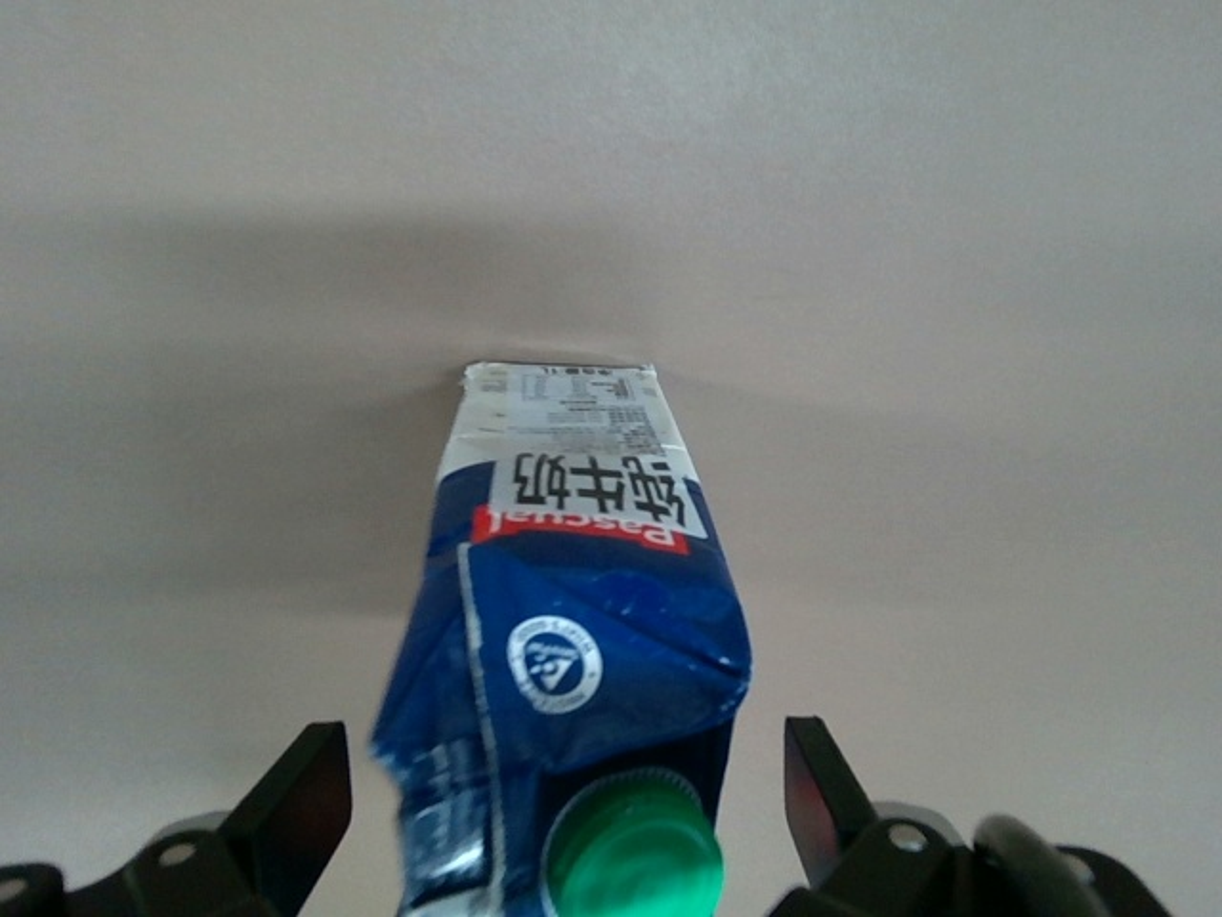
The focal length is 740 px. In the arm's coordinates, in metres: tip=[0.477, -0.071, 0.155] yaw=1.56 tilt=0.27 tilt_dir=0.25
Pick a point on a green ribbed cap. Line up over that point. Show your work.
Green ribbed cap: at (634, 851)
Spot straight below the gripper: (558, 464)
Gap right in the picture: about 0.010 m
Gap up in the picture: about 0.013 m, after correcting for the viewing angle (in raw pixels, the point is below the landing spot)
Picture right, in the arm's axes = (cos(yaw), sin(yaw)) = (cos(1.56), sin(1.56)) = (0.011, 1.000)
Picture up, in the arm's axes = (-sin(yaw), cos(yaw)) = (-1.000, 0.011)
Move = gap right * picture right + gap up * picture up = 0.010 * (0.011, 1.000) + 0.013 * (-1.000, 0.011) = (-0.013, 0.010) m
New position = tip + move = (0.477, -0.071) + (-0.013, 0.010) = (0.464, -0.061) m
Length of the move = sqrt((-0.013)^2 + 0.010^2) = 0.016 m
Lined up before moving (within 0.02 m)? 0.016 < 0.02, so yes
